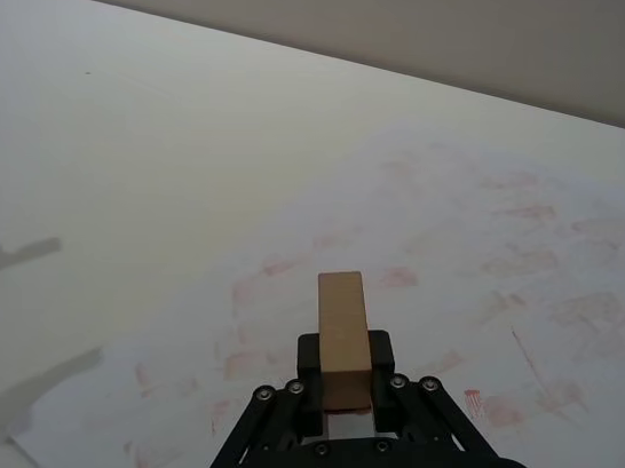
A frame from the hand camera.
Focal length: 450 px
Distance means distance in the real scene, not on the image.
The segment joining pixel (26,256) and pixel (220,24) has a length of 33 cm.
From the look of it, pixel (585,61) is 32 cm from the camera.
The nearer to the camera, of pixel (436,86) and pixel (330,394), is pixel (330,394).
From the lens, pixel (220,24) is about 46 cm away.
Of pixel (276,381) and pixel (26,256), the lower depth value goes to pixel (276,381).
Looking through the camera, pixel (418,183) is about 28 cm away.
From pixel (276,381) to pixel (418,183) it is 15 cm.
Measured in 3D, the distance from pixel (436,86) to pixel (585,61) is 11 cm.
